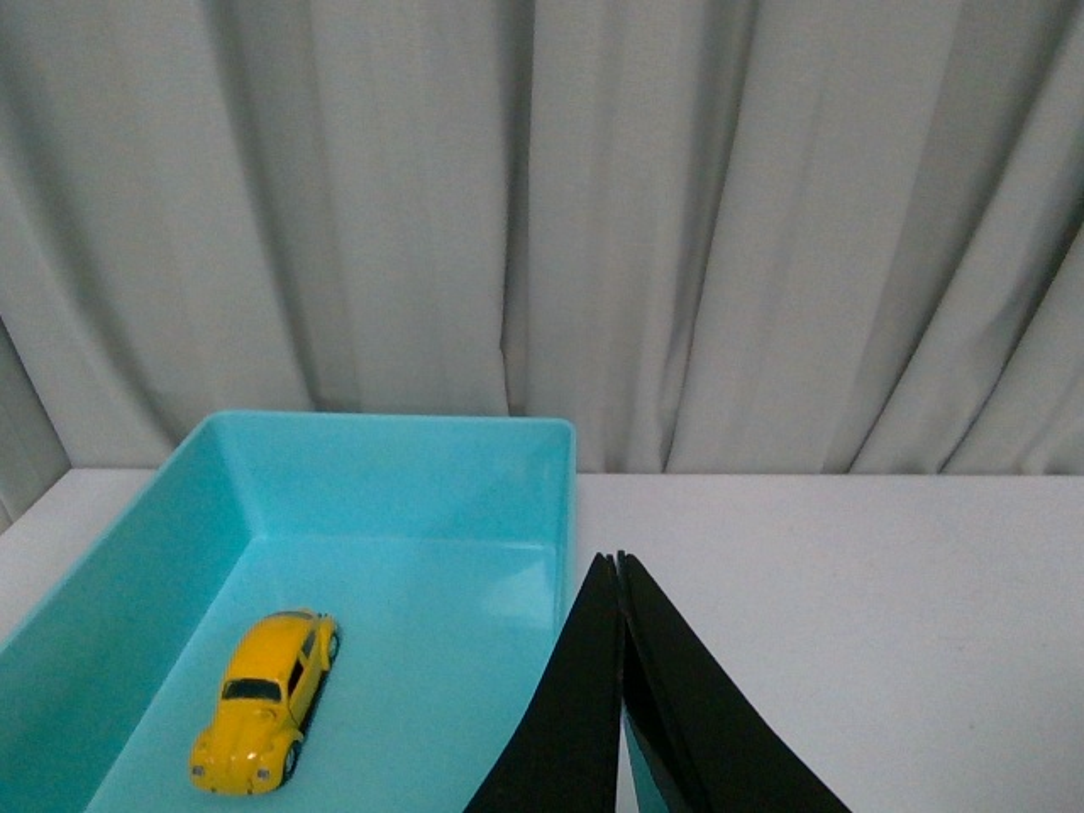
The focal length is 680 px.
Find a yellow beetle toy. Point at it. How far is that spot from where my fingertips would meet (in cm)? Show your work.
Where the fingertips would meet: at (600, 558), depth ≈ 10.2 cm
Yellow beetle toy: at (268, 705), depth ≈ 32.9 cm
Forward = object depth - fingertip depth = 32.9 - 10.2 = 22.7 cm
Right of the fingertips ≈ -14.3 cm
Down from the fingertips ≈ 12.0 cm
Distance = sqrt(forward^2 + right^2 + down^2) = sqrt(22.7^2 + (-14.3)^2 + 12.0^2) = 29.4 cm
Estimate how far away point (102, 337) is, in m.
0.481
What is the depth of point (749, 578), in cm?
46.0
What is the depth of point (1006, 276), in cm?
45.5
